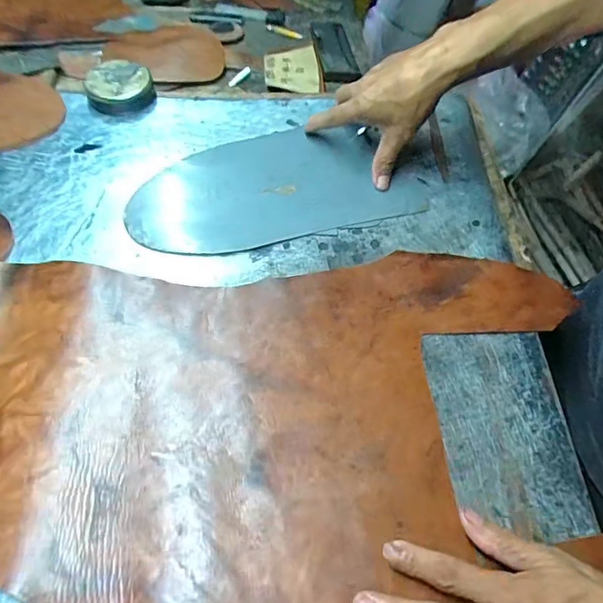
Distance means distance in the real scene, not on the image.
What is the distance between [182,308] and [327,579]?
23.5 centimetres

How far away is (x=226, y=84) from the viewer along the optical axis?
2.093 feet

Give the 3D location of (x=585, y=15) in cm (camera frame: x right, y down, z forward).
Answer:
(22.9, -23.1, 38.3)

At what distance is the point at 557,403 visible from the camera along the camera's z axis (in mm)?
385

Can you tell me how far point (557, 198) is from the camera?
5.538 ft

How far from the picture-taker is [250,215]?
47.8 cm

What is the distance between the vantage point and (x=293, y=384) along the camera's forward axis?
0.38 meters

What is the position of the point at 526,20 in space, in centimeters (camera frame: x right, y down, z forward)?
(18.3, -22.9, 38.7)

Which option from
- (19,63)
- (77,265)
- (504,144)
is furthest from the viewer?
(504,144)

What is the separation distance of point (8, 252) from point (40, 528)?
0.25 m

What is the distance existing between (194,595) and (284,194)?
0.36m

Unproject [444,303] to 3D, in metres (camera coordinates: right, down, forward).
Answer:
(0.129, 0.002, 0.428)

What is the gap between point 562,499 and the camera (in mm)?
343

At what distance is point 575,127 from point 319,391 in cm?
171.8

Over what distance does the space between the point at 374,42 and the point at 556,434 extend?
2.17 metres

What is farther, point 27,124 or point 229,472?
point 27,124

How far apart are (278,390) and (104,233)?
235mm

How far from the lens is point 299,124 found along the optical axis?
0.56 metres

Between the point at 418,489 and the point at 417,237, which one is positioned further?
the point at 417,237

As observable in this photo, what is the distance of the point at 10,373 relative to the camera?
1.198ft

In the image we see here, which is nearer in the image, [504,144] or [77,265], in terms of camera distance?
[77,265]

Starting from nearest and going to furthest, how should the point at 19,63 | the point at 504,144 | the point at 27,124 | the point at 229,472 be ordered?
the point at 229,472
the point at 27,124
the point at 19,63
the point at 504,144

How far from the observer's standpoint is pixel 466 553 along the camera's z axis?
0.32 metres
